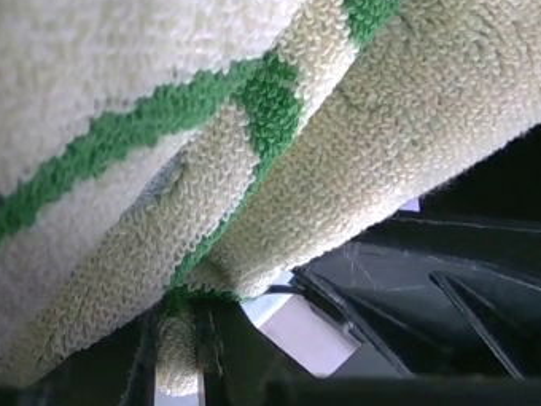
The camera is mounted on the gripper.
How far does point (x=85, y=346) lie from the point of view of this shot? I'd estimate 3.6 inches.
From this vantage point, how far off is point (x=457, y=308)? Approximately 6.4 inches.
What's the spatial distance between point (x=457, y=308) and point (x=444, y=293)? 0.3 inches
